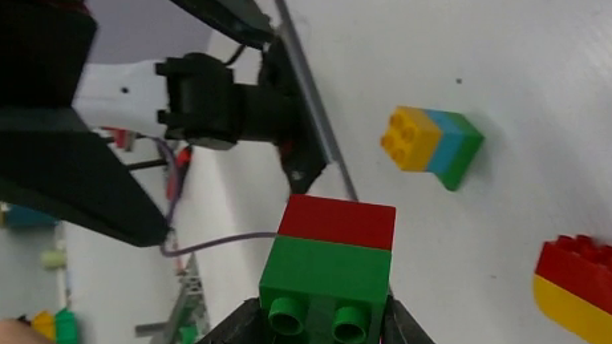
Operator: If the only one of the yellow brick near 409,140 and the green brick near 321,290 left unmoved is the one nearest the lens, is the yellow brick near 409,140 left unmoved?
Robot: no
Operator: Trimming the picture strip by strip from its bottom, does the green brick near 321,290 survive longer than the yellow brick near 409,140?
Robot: no
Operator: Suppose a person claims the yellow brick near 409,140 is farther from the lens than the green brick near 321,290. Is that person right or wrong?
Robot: right
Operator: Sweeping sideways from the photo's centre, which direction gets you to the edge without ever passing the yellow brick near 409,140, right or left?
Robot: left
